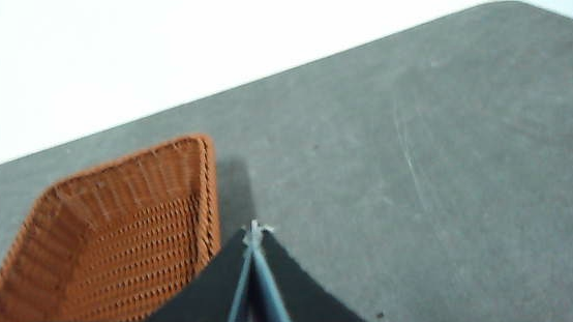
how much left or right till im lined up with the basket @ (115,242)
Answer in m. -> left: 0.142
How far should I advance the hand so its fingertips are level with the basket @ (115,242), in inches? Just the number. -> 11.4
